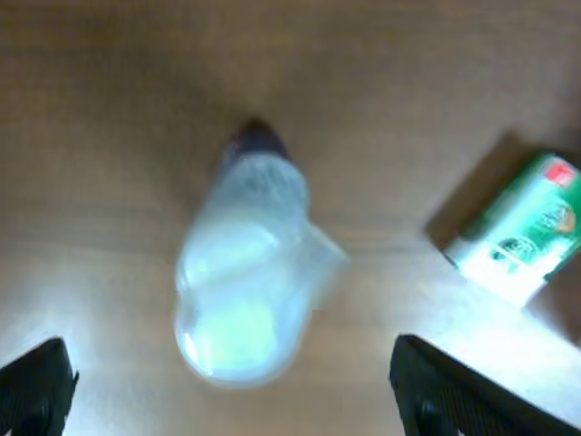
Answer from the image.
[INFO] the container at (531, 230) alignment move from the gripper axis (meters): right by 0.182, down by 0.040
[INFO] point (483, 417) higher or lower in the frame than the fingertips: lower
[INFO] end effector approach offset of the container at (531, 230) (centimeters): 14.2
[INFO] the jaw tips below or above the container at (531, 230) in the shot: below
